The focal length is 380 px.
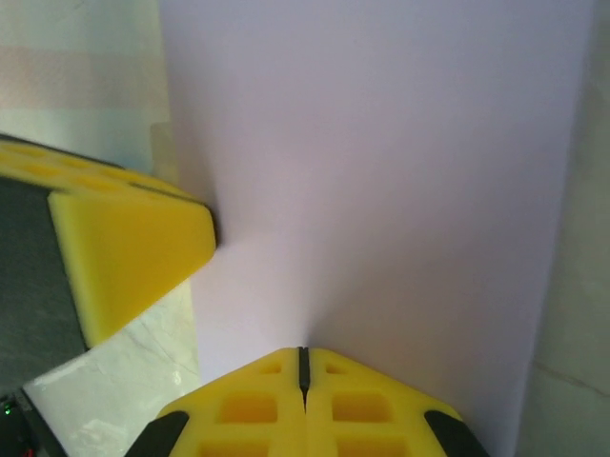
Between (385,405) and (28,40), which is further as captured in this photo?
(28,40)

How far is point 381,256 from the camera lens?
0.075m

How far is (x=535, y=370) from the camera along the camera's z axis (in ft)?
0.200

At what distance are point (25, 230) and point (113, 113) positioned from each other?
0.225 ft

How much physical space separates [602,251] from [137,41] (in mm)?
123

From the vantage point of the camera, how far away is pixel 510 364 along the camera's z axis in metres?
0.063

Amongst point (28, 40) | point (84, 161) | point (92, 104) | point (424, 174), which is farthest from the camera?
point (28, 40)

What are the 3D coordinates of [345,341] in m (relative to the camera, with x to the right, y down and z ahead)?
(0.010, 0.026, 0.086)

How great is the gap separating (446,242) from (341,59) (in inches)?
1.52

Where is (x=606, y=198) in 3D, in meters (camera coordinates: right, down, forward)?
(0.041, -0.004, 0.050)

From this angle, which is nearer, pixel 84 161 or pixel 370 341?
pixel 370 341

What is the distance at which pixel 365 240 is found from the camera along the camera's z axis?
7.6 centimetres

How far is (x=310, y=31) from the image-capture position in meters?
0.072

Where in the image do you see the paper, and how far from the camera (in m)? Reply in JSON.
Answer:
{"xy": [381, 162], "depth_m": 0.070}

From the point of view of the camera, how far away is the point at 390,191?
2.75 inches

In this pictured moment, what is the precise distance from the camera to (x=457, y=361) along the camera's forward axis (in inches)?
2.73

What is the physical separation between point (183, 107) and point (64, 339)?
0.216ft

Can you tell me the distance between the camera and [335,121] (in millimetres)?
74
